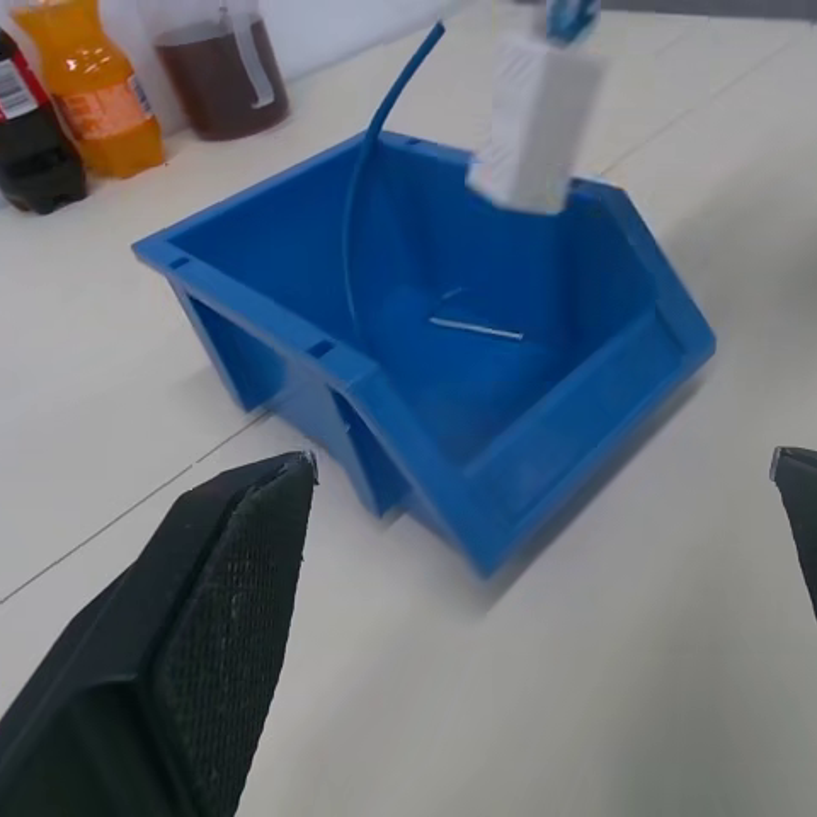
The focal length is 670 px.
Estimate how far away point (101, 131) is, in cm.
50.8
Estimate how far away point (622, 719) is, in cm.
16.3
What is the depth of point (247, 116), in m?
0.56
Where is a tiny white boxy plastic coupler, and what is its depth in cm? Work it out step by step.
Position in the image: (533, 119)
Endpoints: (514, 210), (555, 43)
Apparent size = sqrt((555 - 514)**2 + (210 - 43)**2) = 172 px
Real size ~ 4.1 cm
Depth = focal length * real size / apparent size = 670 * 4.1 / 172 = 16.0 cm
